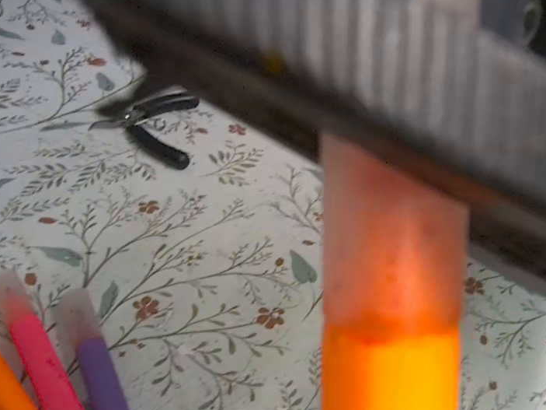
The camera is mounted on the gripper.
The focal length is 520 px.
Estimate the real-world distance between the spot at pixel (x=107, y=243) and the spot at pixel (x=152, y=161).
9.3 centimetres.

Please tell me the depth of the spot at pixel (x=107, y=243) as seen from the camera.
37.7 centimetres.

distance from camera to the spot at pixel (x=121, y=112)?
48.5 centimetres.

How far does the spot at pixel (x=23, y=186) sit from the spot at pixel (x=544, y=392)?
38.3 centimetres.

how much further back is the spot at pixel (x=33, y=148) compared to the spot at pixel (x=544, y=392)
12.5 centimetres.

How far does the spot at pixel (x=121, y=112) sit from the spot at pixel (x=508, y=373)?
36.8 centimetres.

Hey, which is nearer the camera, the spot at pixel (x=508, y=373) or the spot at pixel (x=152, y=161)?
The spot at pixel (x=508, y=373).

What's the distance to the spot at pixel (x=23, y=186) from the camera position?
40.8 centimetres.

